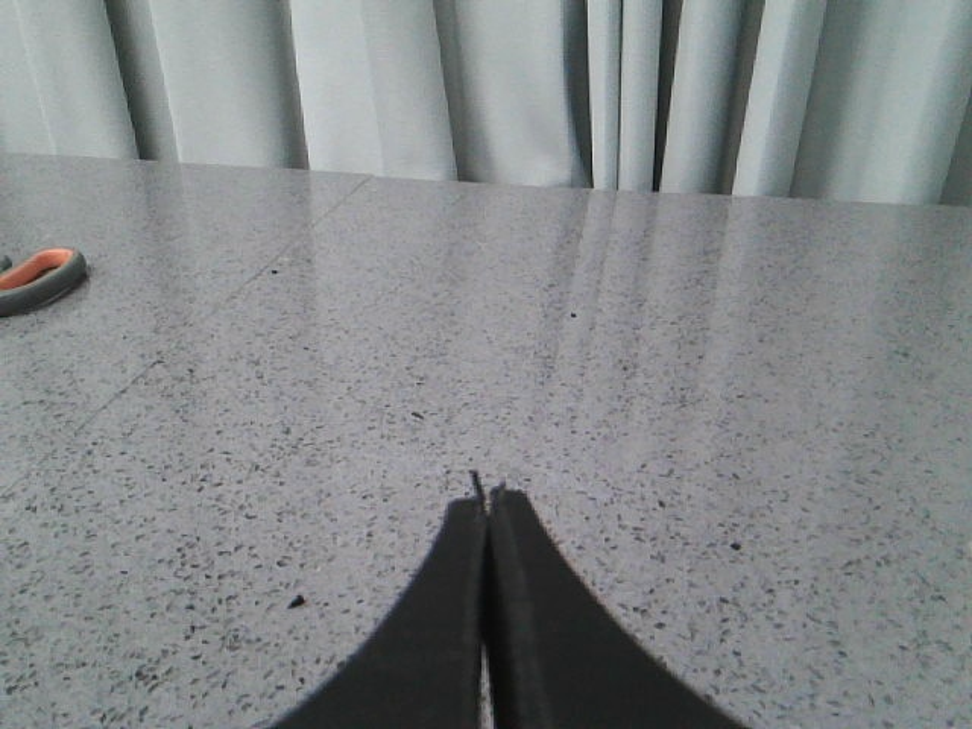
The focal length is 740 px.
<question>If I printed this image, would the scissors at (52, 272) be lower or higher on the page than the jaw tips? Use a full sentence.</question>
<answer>The scissors at (52, 272) is higher in the image.</answer>
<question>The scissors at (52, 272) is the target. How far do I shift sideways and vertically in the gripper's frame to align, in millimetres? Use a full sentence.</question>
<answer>To center the scissors at (52, 272) on the tool axis, the gripper moves 228 millimetres to the left and 30 millimetres down.</answer>
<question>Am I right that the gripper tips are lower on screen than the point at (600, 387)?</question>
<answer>Yes.</answer>
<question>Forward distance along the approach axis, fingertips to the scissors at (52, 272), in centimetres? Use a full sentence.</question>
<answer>Ignoring sideways offset, the scissors at (52, 272) is ahead of the fingertips along the gripper's axis by 28.9 centimetres.</answer>
